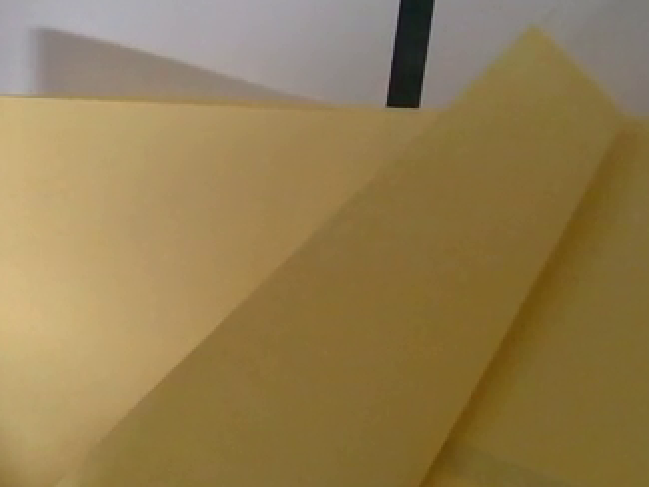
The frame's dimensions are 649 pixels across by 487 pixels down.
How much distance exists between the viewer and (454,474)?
9.0 cm

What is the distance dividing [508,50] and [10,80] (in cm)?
8.2

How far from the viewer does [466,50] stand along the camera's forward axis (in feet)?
0.277

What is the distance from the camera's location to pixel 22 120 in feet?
0.393

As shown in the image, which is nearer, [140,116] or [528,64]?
[528,64]

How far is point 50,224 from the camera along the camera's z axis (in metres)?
0.121

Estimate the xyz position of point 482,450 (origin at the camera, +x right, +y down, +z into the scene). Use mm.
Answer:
(17, 23, 88)

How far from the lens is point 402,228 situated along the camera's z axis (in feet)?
0.288

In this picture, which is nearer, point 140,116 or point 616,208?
point 616,208

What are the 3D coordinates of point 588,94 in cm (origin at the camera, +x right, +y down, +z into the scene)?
(2.4, -1.4, 7.8)

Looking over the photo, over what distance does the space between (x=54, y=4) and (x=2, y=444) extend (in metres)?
0.079

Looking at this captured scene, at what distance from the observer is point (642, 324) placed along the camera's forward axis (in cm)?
7.8

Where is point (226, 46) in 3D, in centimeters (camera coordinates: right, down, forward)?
(-1.3, -2.5, 10.1)

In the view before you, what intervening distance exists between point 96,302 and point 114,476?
0.026m

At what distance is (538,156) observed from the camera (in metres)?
0.081

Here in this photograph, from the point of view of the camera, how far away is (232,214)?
0.100 metres

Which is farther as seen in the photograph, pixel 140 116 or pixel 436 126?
pixel 140 116

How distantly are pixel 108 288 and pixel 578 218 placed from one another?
0.067 m

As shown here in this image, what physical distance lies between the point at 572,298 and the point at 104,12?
74 mm

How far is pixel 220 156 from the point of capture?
0.100 metres
